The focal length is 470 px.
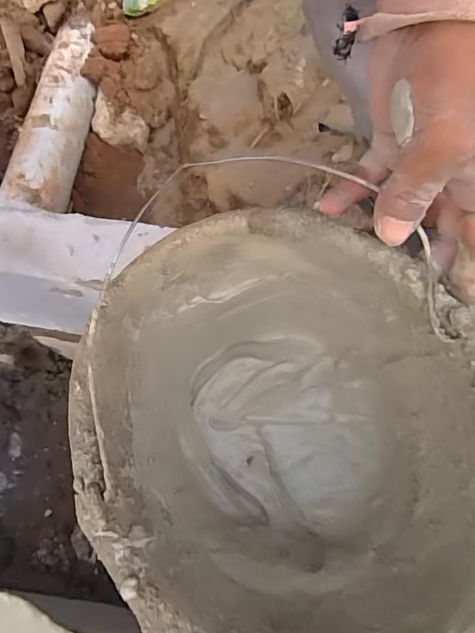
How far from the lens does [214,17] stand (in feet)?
2.53

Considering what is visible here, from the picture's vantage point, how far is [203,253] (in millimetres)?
293

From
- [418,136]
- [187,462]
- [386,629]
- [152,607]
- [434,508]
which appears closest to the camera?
[418,136]

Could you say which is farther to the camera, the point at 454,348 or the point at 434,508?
the point at 434,508

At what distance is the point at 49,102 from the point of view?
79.3 centimetres

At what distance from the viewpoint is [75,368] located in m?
0.27

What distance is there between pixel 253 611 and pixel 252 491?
0.384ft

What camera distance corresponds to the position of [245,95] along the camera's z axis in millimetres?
730

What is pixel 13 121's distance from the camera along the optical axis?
846 millimetres

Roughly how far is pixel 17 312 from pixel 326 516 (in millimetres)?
403

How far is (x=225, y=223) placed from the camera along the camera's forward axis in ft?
0.92

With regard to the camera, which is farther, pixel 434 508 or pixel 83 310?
pixel 83 310

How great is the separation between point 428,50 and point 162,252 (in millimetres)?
168

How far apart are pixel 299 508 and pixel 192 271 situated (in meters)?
0.20

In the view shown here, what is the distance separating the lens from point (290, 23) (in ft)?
2.12

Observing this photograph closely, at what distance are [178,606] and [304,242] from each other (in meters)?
0.20

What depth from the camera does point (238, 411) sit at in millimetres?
383

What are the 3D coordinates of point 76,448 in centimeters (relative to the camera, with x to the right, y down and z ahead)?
(-8.7, 7.0, 25.0)

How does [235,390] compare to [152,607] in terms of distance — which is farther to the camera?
[235,390]

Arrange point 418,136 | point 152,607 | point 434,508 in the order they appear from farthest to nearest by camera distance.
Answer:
1. point 434,508
2. point 152,607
3. point 418,136

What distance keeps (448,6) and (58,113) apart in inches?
30.12

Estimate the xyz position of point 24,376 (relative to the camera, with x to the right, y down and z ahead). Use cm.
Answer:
(-39.3, 11.0, 83.6)

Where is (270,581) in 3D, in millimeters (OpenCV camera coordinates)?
(18, 158, 298)
